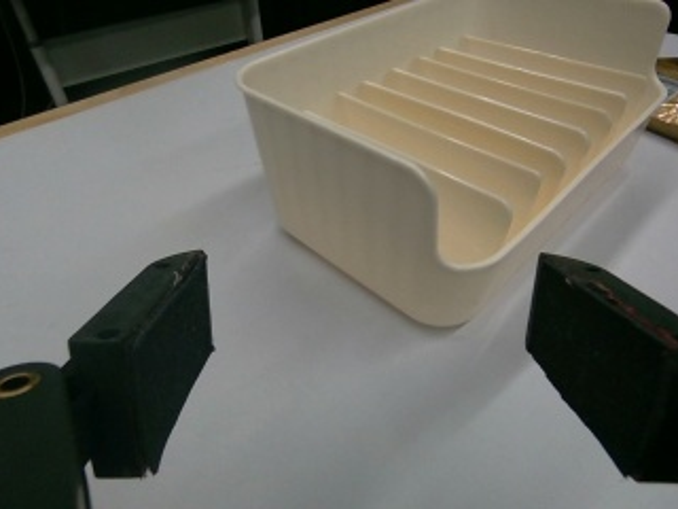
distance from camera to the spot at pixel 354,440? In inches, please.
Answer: 7.3 in.
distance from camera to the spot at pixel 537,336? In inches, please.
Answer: 3.9 in.
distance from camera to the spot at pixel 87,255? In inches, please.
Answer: 10.4 in.
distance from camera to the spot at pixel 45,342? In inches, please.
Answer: 8.6 in.
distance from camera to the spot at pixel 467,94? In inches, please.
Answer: 10.5 in.
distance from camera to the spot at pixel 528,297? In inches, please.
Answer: 9.3 in.
